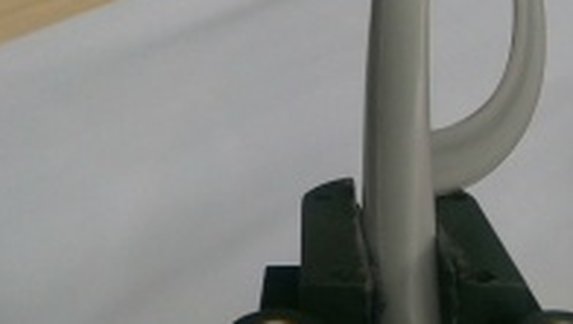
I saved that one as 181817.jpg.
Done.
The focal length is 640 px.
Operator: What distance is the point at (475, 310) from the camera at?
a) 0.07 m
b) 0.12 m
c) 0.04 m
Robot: a
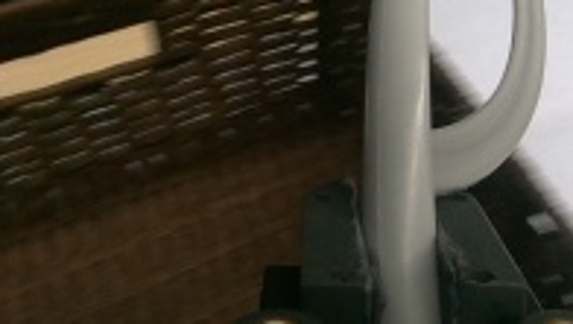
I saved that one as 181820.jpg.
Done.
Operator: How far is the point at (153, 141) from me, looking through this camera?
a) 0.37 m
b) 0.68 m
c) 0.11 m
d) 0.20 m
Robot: a
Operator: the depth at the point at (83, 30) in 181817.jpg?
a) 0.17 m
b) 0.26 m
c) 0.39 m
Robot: c
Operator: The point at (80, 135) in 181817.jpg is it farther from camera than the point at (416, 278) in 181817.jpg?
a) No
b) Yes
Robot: b
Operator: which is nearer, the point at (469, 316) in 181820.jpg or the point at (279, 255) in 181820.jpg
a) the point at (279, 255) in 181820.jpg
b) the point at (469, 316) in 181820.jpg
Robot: b
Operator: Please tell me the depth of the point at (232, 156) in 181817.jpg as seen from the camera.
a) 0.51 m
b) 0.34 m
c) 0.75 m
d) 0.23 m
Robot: b
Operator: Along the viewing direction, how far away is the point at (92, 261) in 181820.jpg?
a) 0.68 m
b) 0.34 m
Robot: b
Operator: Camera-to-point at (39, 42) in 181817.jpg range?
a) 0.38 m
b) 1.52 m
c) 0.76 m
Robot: a
